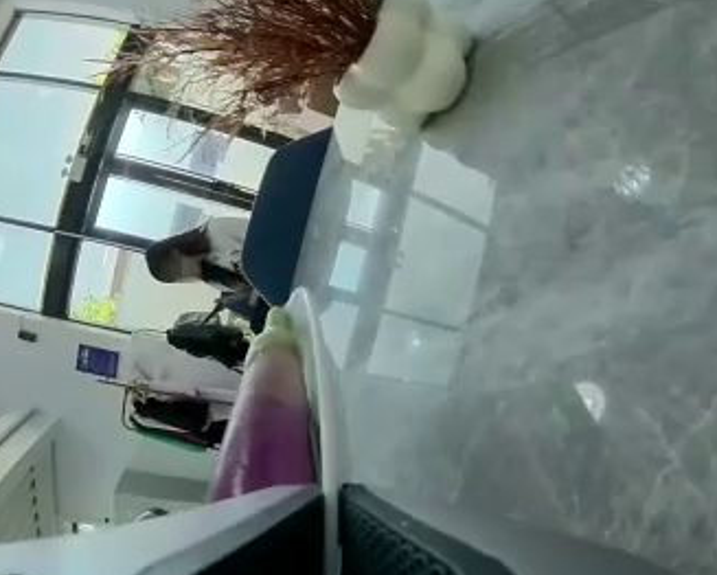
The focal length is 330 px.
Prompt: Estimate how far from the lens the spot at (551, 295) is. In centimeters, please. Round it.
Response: 14cm

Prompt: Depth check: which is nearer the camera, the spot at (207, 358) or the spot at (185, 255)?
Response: the spot at (185, 255)

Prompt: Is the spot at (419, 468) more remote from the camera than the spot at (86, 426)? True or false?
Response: false

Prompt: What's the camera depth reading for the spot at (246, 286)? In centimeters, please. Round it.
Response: 164cm

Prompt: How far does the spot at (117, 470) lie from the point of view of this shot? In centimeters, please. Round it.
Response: 289cm

